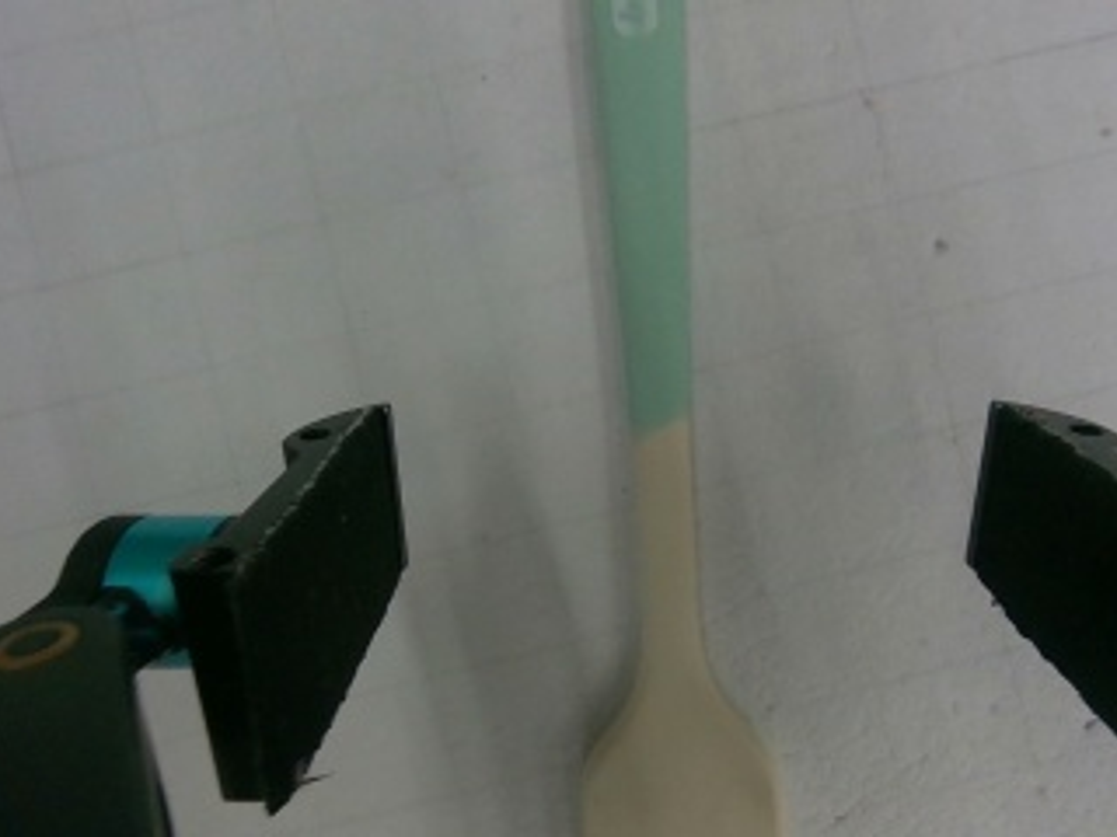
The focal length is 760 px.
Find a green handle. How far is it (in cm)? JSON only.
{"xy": [654, 109], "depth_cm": 12.7}
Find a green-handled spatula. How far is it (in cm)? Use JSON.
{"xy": [682, 775], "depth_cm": 12.6}
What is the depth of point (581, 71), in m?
0.13
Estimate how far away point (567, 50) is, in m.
0.13
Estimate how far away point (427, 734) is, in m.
0.13
